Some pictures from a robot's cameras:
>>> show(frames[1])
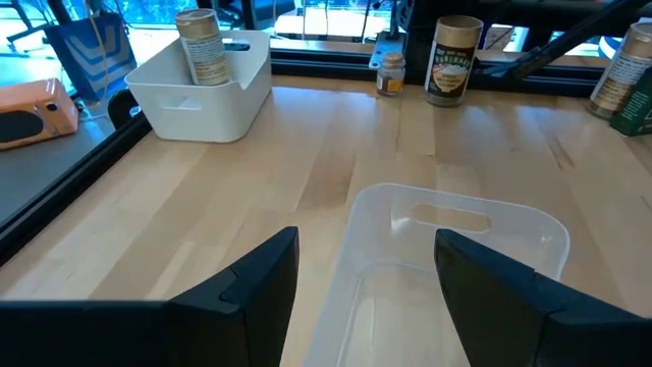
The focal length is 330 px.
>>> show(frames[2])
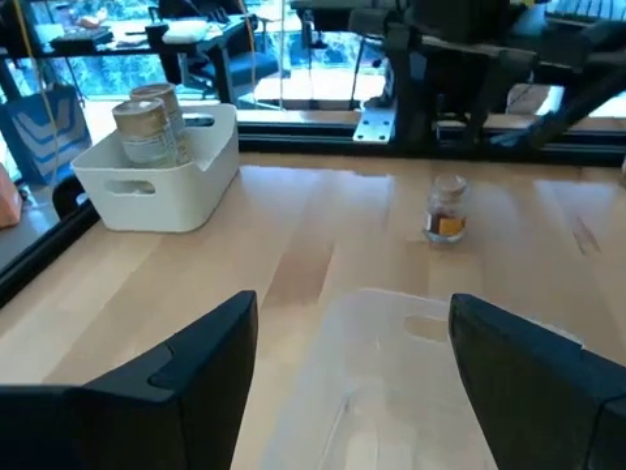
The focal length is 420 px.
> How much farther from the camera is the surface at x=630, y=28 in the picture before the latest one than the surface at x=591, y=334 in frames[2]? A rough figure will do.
8 cm.
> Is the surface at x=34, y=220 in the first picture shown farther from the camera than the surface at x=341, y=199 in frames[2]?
No.
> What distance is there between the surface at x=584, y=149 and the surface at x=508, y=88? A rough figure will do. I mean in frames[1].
About 16 cm.
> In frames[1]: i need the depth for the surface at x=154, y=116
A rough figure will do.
About 41 cm.
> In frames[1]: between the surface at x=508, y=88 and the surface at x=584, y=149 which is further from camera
The surface at x=508, y=88.
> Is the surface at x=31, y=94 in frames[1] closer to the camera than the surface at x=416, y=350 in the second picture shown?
No.
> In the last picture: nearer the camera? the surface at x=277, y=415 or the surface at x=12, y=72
The surface at x=277, y=415.
